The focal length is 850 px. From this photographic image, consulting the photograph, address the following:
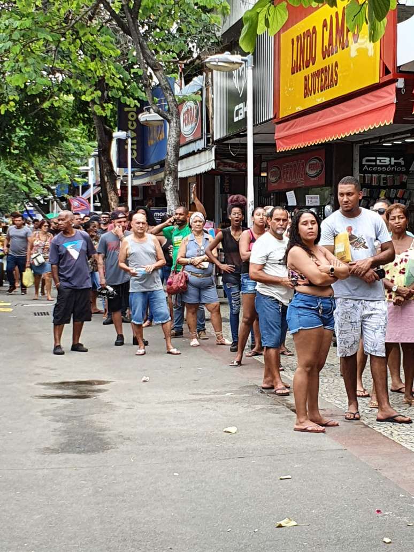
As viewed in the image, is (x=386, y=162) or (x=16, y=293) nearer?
(x=386, y=162)

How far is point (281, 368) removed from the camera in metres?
10.0

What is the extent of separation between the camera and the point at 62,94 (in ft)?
79.0

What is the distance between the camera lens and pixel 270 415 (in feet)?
25.0

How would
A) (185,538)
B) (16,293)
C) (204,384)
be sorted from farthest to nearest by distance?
(16,293), (204,384), (185,538)

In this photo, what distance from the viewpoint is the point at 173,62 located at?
20.9m

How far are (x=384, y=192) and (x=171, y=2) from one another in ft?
17.7

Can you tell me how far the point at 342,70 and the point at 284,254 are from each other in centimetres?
495

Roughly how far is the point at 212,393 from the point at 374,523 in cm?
393

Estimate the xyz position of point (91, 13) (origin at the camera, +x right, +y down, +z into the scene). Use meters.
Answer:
(-2.39, -5.44, 17.66)

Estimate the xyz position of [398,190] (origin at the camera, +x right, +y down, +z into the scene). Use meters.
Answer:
(3.54, -1.58, 15.78)

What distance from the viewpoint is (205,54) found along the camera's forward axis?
803 inches

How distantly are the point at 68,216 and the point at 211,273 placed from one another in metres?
2.13

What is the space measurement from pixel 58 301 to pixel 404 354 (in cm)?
511

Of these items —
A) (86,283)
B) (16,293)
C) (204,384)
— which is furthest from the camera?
(16,293)

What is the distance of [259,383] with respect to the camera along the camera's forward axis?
9141 mm

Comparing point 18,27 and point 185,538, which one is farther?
point 18,27

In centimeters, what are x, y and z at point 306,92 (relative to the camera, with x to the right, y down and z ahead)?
(160, -296, 1371)

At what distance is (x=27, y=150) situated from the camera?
28.1 metres

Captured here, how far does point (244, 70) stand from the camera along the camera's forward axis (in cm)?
1750

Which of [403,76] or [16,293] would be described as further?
[16,293]

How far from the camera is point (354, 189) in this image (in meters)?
7.12

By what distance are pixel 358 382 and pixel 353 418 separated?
1286 millimetres
